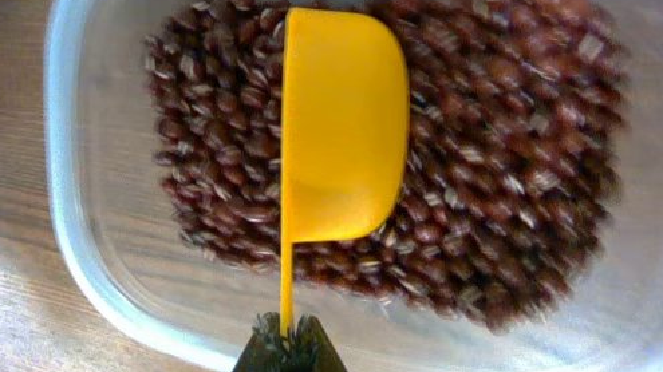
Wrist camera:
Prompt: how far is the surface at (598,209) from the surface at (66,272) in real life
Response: The surface at (598,209) lies at a distance from the surface at (66,272) of about 23.2 cm.

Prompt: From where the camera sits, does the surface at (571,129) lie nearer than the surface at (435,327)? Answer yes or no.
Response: yes

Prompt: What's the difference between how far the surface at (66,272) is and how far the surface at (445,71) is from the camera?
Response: Relative to the surface at (445,71), the surface at (66,272) is further back by 9.4 cm.

